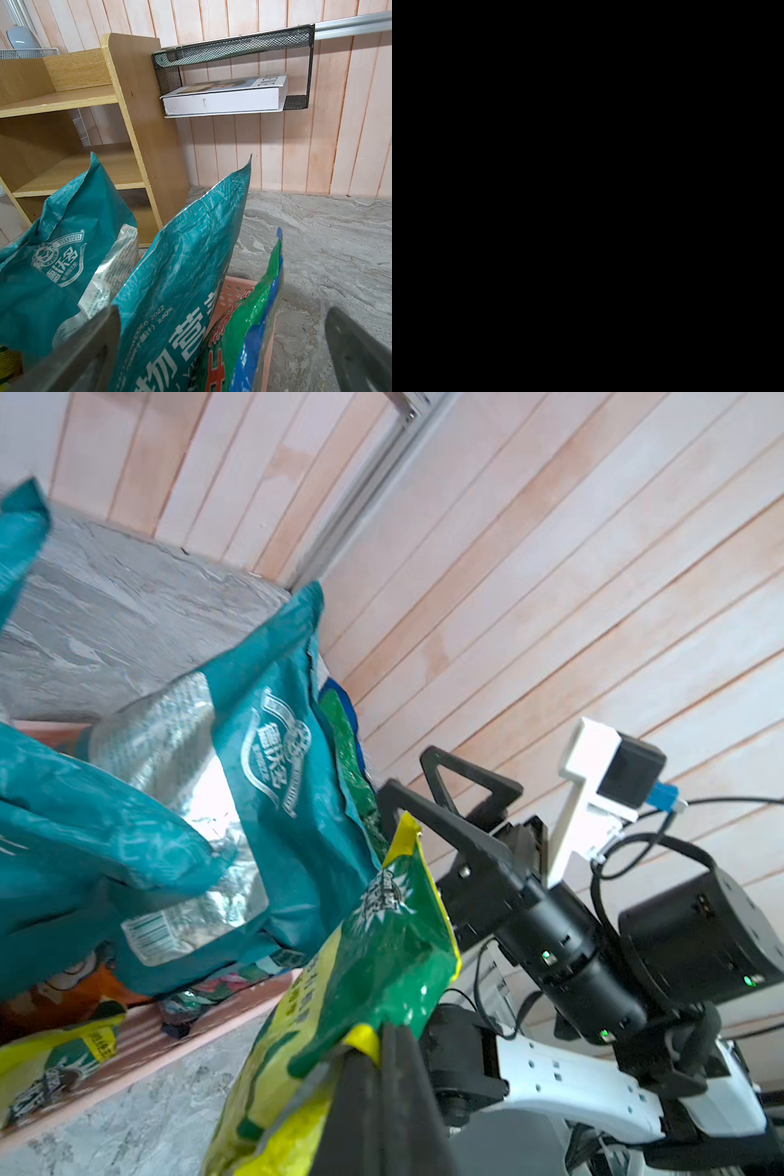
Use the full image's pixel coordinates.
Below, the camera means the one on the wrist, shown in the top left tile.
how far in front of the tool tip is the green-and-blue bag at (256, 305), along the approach 35 mm
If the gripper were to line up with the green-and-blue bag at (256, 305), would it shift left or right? Right
